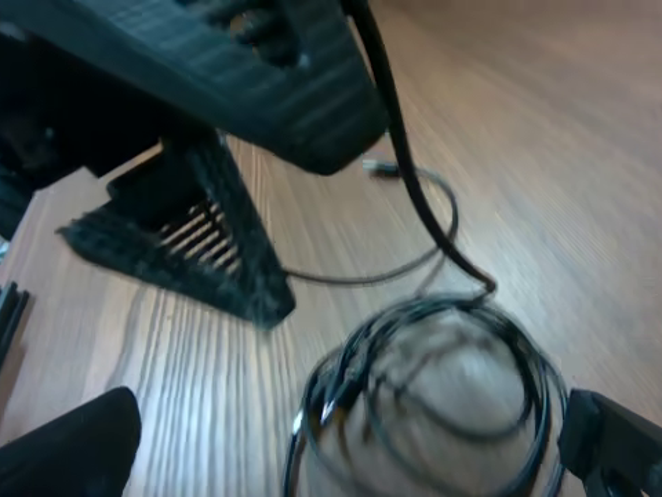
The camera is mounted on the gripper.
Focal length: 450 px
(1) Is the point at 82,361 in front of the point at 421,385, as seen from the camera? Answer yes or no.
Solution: no
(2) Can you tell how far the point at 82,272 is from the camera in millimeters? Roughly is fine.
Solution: approx. 412 millimetres
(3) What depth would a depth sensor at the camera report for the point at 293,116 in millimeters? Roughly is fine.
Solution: approx. 63 millimetres
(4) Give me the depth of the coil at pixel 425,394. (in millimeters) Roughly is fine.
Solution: approx. 229 millimetres
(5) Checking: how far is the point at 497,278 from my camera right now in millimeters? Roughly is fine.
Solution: approx. 262 millimetres
